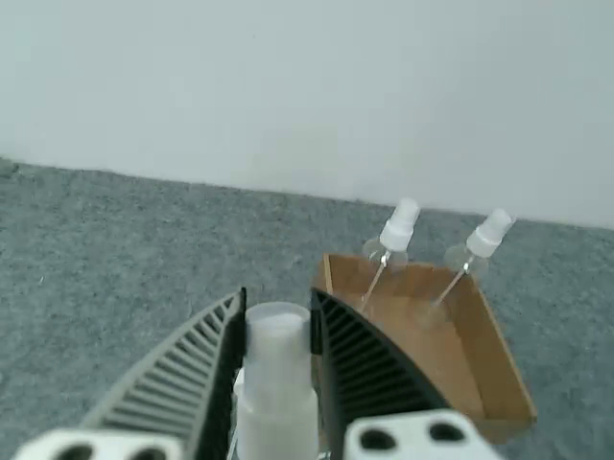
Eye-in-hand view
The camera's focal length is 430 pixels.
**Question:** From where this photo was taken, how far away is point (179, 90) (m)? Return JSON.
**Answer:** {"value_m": 0.420}

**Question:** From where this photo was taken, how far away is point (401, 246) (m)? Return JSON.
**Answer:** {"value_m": 0.344}

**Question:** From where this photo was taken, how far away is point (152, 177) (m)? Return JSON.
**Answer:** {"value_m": 0.466}

